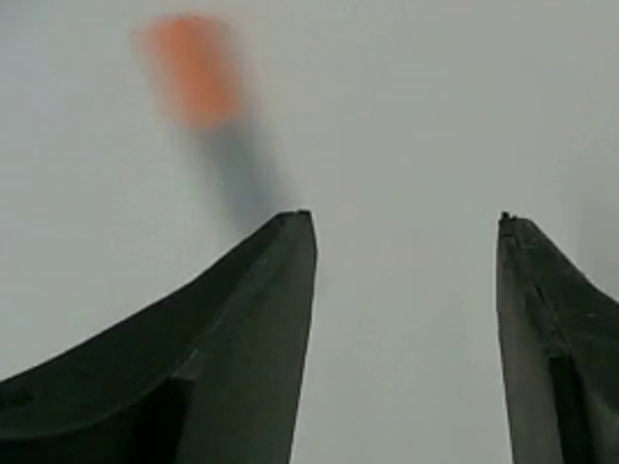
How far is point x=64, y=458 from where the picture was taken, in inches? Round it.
Approx. 2 in.
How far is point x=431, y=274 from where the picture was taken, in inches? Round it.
Approx. 13 in.
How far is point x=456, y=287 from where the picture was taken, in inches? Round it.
Approx. 13 in.
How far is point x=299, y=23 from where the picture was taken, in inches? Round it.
Approx. 13 in.
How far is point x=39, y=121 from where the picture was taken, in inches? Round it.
Approx. 15 in.
